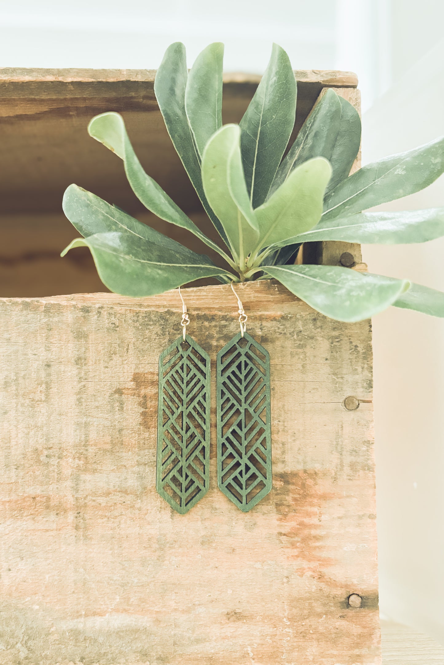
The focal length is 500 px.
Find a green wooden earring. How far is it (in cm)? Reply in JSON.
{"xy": [244, 420], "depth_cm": 18.4}
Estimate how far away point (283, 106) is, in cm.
17.7
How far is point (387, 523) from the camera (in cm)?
24.5
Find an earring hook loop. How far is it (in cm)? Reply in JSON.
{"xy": [240, 313], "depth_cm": 19.0}
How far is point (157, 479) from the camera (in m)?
0.182
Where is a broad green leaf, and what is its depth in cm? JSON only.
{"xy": [178, 117], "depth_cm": 18.0}
